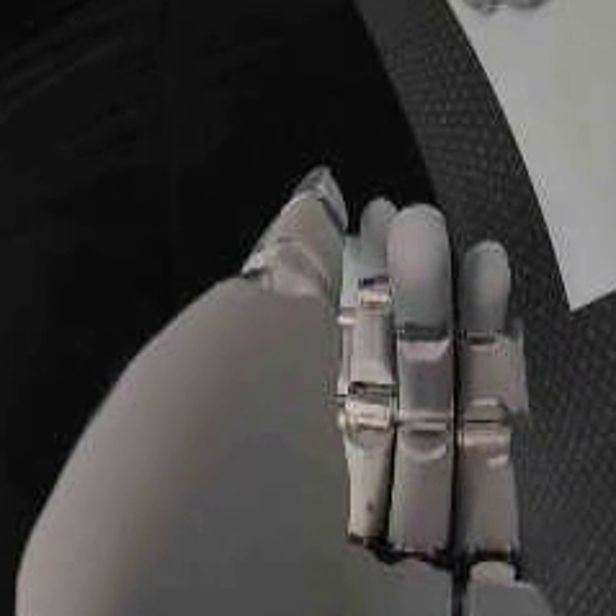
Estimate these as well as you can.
Between the spot at [552, 186] and the spot at [426, 132], which is nearer the lens?
The spot at [552, 186].
In terms of depth, which comes first from the camera: the spot at [552, 179] or the spot at [537, 501]?
The spot at [552, 179].
The spot at [462, 132] and the spot at [560, 498]: which one is nearer to the camera?
The spot at [560, 498].
Under 0.4 m from the camera, the spot at [578, 346]?
Yes.
Taking depth into account, what's the distance between the spot at [552, 179] and the spot at [560, 498] (m)? Roughly is fine.
Approx. 0.16 m.
